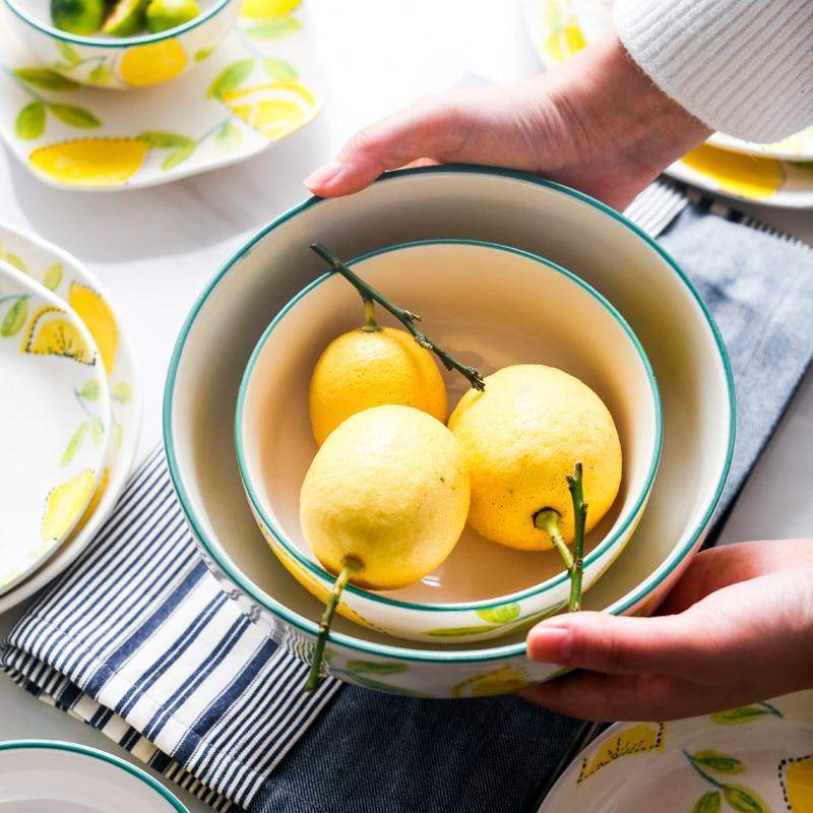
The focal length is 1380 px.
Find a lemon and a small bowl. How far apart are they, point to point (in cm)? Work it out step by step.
Lemon: pixel (535, 453), depth ≈ 46.8 cm
Small bowl: pixel (482, 337), depth ≈ 56.0 cm
Difference across the image ≈ 4.6 cm
Depth difference = 56.0 - 46.8 = 9.2 cm
Total distance = √(difference across the image² + depth difference²) = √(4.6² + 9.2²) = 10.3 cm
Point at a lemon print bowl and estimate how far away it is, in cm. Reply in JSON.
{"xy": [428, 219], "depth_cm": 53.9}
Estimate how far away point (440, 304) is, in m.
0.554
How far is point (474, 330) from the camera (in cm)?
55.9
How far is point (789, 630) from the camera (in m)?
0.473
